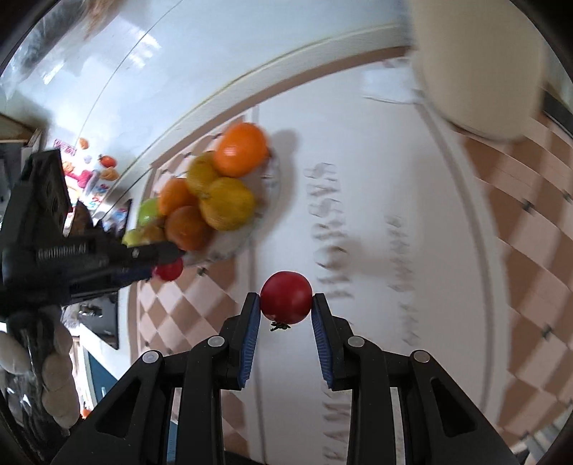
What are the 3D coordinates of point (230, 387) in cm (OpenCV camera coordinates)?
(-1.8, 4.9, 6.2)

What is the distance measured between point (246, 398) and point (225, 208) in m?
0.21

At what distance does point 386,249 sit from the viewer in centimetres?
17.5

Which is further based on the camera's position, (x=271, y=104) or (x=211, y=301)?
(x=271, y=104)

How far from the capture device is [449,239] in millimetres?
148

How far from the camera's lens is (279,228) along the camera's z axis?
0.763 feet

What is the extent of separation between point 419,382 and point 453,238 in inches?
5.81

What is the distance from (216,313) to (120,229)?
1.487 ft

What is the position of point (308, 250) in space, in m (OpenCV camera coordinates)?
(0.022, 0.007, 0.210)

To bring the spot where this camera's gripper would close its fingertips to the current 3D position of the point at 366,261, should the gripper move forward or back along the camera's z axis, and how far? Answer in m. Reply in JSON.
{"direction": "forward", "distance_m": 0.052}

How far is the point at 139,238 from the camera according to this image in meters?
0.25

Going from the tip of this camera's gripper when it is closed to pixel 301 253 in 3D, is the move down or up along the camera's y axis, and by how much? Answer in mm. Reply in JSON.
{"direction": "up", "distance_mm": 27}

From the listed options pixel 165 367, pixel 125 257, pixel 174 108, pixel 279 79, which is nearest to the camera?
pixel 165 367

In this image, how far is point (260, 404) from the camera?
189 mm

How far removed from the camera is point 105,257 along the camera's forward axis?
0.337 feet

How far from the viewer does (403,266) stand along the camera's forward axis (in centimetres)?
16.4

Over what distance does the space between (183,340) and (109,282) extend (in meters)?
0.15

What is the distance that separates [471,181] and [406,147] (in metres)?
0.07

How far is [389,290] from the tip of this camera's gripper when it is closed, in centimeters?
9.2

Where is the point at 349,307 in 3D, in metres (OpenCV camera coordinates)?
(0.055, 0.054, 0.178)

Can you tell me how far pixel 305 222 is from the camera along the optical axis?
8.63 inches

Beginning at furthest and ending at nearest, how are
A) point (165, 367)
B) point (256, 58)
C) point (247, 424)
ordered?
point (256, 58) > point (247, 424) > point (165, 367)

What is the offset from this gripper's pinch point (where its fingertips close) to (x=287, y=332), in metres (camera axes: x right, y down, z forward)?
(0.000, 0.049, 0.070)

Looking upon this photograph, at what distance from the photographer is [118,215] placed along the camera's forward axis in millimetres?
526

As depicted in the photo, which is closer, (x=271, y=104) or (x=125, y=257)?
(x=125, y=257)

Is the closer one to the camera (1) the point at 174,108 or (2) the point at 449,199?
(2) the point at 449,199

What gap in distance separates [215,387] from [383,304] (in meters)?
0.15
